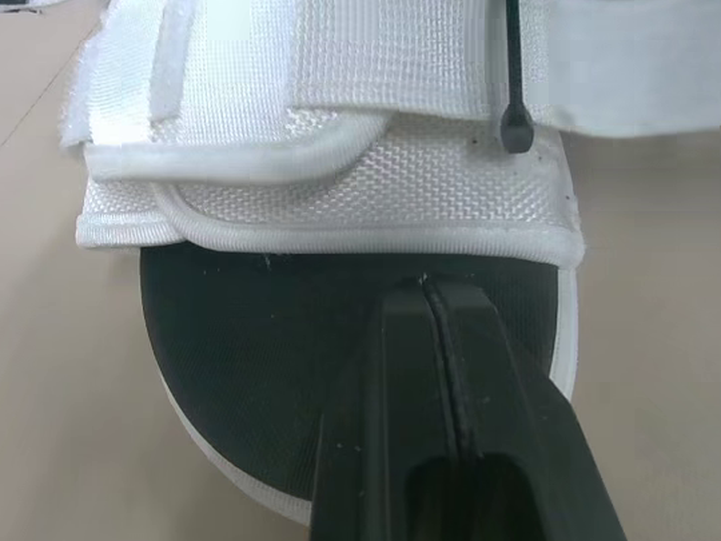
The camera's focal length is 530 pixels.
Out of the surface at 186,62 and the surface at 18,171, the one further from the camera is the surface at 18,171.
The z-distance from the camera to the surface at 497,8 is 9.0cm.
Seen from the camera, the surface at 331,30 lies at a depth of 8.2cm.
